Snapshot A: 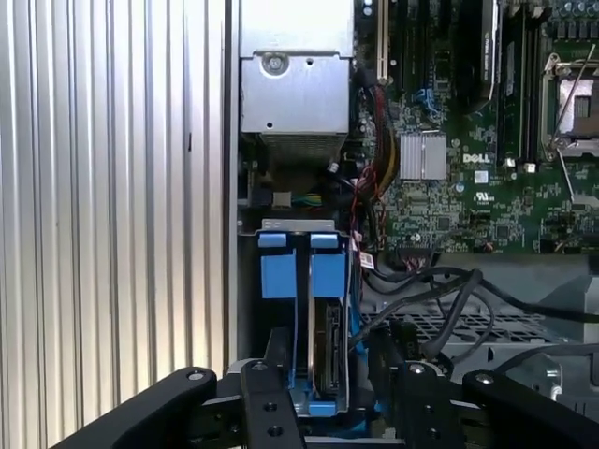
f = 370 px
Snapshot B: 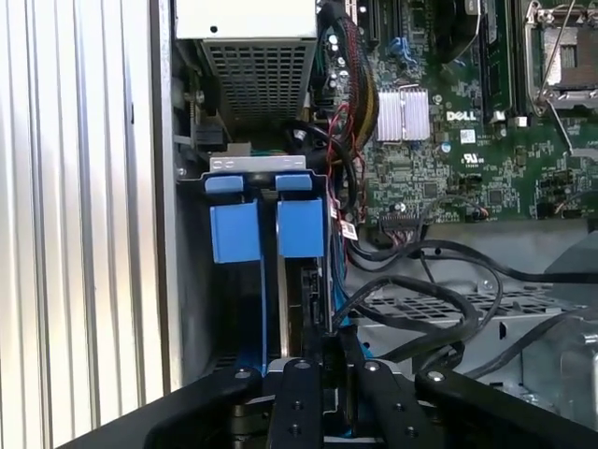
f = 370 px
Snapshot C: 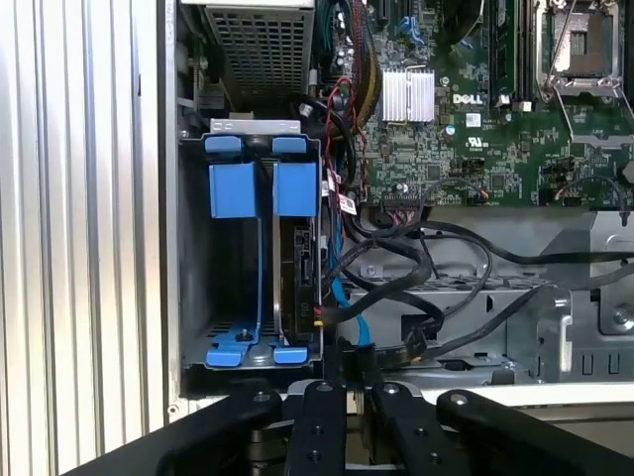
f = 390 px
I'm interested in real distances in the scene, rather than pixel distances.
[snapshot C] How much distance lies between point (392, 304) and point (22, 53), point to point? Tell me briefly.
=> roughly 14.2 inches
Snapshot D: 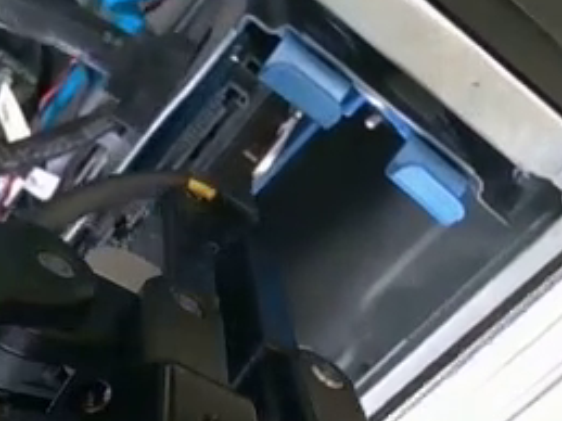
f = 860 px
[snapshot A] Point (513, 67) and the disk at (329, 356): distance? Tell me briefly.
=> Around 12.2 inches, point to point.
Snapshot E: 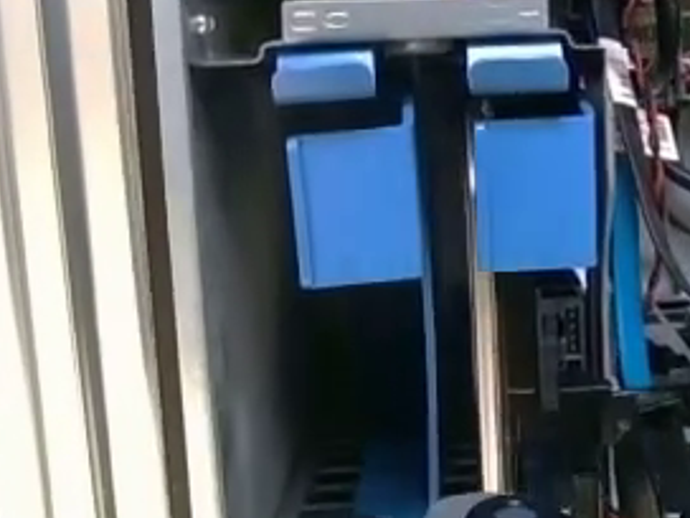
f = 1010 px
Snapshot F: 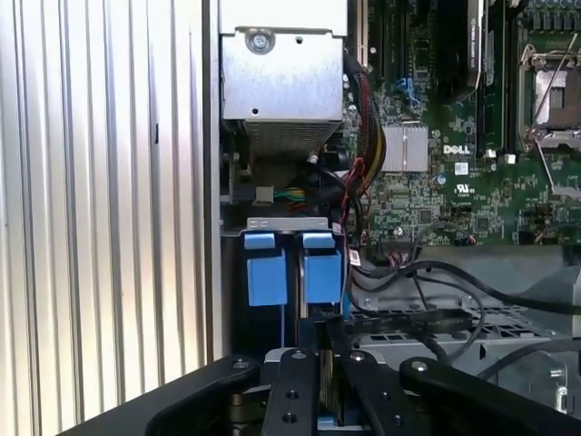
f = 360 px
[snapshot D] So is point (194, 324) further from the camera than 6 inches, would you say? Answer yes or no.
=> No
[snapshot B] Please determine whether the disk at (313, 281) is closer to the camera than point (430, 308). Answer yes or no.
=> Yes
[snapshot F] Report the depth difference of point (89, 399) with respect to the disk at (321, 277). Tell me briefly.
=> Point (89, 399) is farther by 5.3 inches.
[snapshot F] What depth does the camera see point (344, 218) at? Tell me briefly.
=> 11.3 inches, roughly.
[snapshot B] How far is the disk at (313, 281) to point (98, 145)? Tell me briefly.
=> Close to 9.5 inches.
